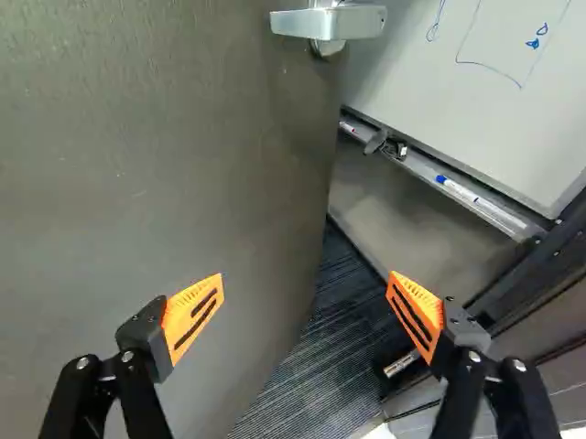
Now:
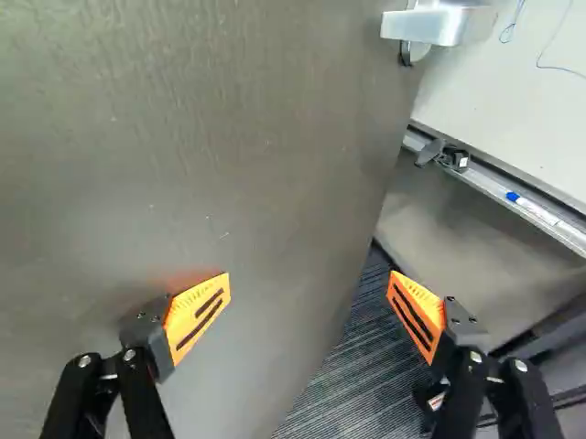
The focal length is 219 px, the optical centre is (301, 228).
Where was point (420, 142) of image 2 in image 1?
[368, 133]
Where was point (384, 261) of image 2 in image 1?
[349, 249]
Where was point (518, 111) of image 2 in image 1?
[443, 103]
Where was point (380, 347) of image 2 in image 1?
[343, 327]
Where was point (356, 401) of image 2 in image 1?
[320, 376]
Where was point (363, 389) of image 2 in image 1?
[327, 365]
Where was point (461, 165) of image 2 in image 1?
[402, 153]
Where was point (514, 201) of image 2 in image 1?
[442, 183]
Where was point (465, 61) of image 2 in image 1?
[400, 59]
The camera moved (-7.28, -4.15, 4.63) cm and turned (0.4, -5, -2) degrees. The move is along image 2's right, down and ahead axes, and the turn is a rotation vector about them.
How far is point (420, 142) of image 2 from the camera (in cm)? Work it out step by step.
Same point in image 1: (368, 133)
Lens distortion: small
With the camera's turn undone = (368, 133) rotated by (-0.4, 5, 2) degrees = (393, 135)
Parallax in x = 393 - 420 = -27 px
Pixels from centre = 393 - 301 = 92 px
Depth = (focal length * move right - pixels from centre * move ahead) / parallax = (219 * (-7.28) - 92 * 4.63) / (-27) = (-1594.32 - 425.96) / (-27) = -2020.28 / (-27) = 74.8 cm
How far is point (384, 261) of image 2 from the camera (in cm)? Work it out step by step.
Same point in image 1: (349, 249)
Lens distortion: small
With the camera's turn undone = (349, 249) rotated by (-0.4, 5, 2) degrees = (369, 253)
Parallax in x = 369 - 384 = -15 px
Pixels from centre = 369 - 301 = 68 px
Depth = (focal length * move right - pixels from centre * move ahead) / parallax = (219 * (-7.28) - 68 * 4.63) / (-15) = (-1594.32 - 314.84) / (-15) = -1909.16 / (-15) = 127.3 cm
